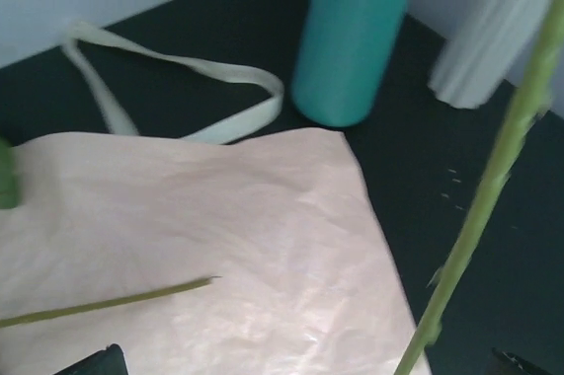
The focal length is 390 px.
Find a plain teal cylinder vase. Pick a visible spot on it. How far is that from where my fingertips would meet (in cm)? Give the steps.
Where the fingertips would meet: pixel (305, 372), depth ≈ 9.6 cm
Plain teal cylinder vase: pixel (349, 35), depth ≈ 36.0 cm
Forward = object depth - fingertip depth = 36.0 - 9.6 = 26.4 cm
Right of the fingertips ≈ 4.3 cm
Down from the fingertips ≈ -22.5 cm
Total distance = sqrt(forward^2 + right^2 + down^2) = sqrt(26.4^2 + 4.3^2 + (-22.5)^2) = 35.0 cm
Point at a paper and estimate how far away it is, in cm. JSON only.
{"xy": [261, 369], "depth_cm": 31.8}
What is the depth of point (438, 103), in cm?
51.7
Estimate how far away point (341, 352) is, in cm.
33.6
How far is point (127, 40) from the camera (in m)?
0.464
